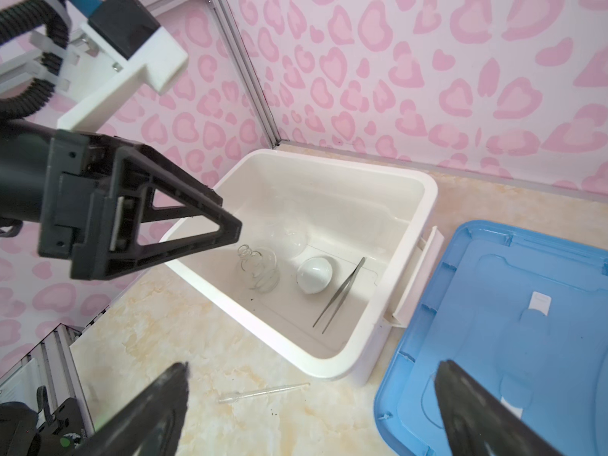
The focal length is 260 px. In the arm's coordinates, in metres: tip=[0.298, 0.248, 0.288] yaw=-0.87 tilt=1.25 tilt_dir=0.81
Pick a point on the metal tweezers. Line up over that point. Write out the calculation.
Metal tweezers: at (347, 283)
Spot straight below the gripper: (384, 453)
Error right in the image ~ -0.019 m
Error up in the image ~ 0.208 m
Image right, in the arm's axes = (cos(yaw), sin(yaw)) = (cos(-0.87), sin(-0.87)) = (0.645, -0.764)
Image up, in the arm's axes = (-sin(yaw), cos(yaw)) = (0.764, 0.645)
Move = error right * image right + error up * image up = -0.019 * (0.645, -0.764) + 0.208 * (0.764, 0.645) = (0.147, 0.149) m
Target = tip + move = (0.298, 0.248) + (0.147, 0.149) = (0.445, 0.397) m
Length of the move = sqrt(0.147**2 + 0.149**2) = 0.209 m
Lined up before moving (within 0.02 m)? 0.209 >= 0.02, so no
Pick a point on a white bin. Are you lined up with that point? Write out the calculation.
White bin: at (362, 205)
Spot straight below the gripper: (384, 453)
Error right in the image ~ 0.031 m, ignoring height (the point only appears left of the landing spot because of the viewpoint)
Error up in the image ~ 0.257 m
Image right, in the arm's axes = (cos(yaw), sin(yaw)) = (cos(-0.87), sin(-0.87)) = (0.645, -0.764)
Image up, in the arm's axes = (-sin(yaw), cos(yaw)) = (0.764, 0.645)
Move = error right * image right + error up * image up = 0.031 * (0.645, -0.764) + 0.257 * (0.764, 0.645) = (0.216, 0.142) m
Target = tip + move = (0.298, 0.248) + (0.216, 0.142) = (0.514, 0.390) m
Length of the move = sqrt(0.216**2 + 0.142**2) = 0.258 m
Lined up (within 0.02 m)? 0.258 >= 0.02, so no
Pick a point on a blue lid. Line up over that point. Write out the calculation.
Blue lid: at (576, 358)
Spot straight below the gripper: (384, 453)
Error right in the image ~ 0.223 m
Error up in the image ~ 0.069 m
Image right, in the arm's axes = (cos(yaw), sin(yaw)) = (cos(-0.87), sin(-0.87)) = (0.645, -0.764)
Image up, in the arm's axes = (-sin(yaw), cos(yaw)) = (0.764, 0.645)
Move = error right * image right + error up * image up = 0.223 * (0.645, -0.764) + 0.069 * (0.764, 0.645) = (0.197, -0.126) m
Target = tip + move = (0.298, 0.248) + (0.197, -0.126) = (0.495, 0.122) m
Length of the move = sqrt(0.197**2 + (-0.126)**2) = 0.234 m
Lined up before moving (within 0.02 m)? 0.234 >= 0.02, so no
